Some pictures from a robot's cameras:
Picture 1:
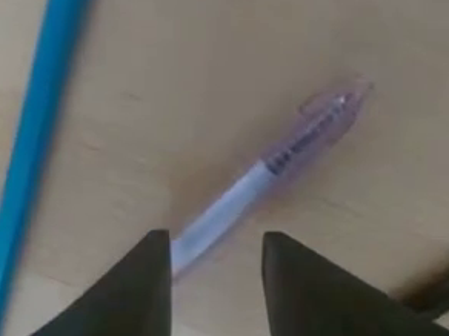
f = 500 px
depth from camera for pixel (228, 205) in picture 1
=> approximately 4.3 inches
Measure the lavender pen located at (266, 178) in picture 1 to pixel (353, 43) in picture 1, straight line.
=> approximately 1.3 inches
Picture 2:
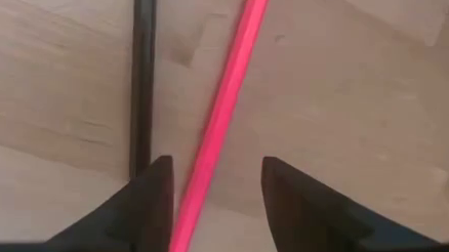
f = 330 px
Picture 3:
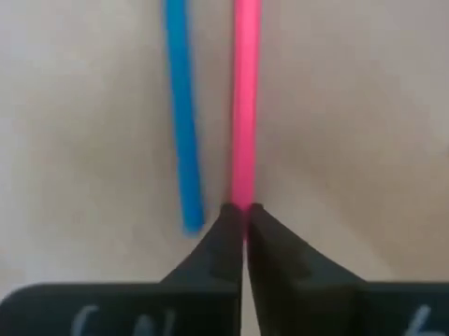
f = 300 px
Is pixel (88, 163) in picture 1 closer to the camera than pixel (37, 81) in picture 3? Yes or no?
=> no
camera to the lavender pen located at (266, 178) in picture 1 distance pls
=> approximately 4.2 inches
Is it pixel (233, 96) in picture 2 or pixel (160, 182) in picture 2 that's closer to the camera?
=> pixel (160, 182) in picture 2
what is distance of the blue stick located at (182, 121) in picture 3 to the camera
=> approximately 3.6 inches
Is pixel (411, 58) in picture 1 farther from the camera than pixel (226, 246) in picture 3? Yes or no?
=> yes
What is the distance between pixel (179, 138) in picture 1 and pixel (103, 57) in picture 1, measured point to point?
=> approximately 0.9 inches
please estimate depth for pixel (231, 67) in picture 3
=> approximately 3.5 inches
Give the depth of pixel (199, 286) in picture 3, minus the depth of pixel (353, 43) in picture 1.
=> -2.5 inches
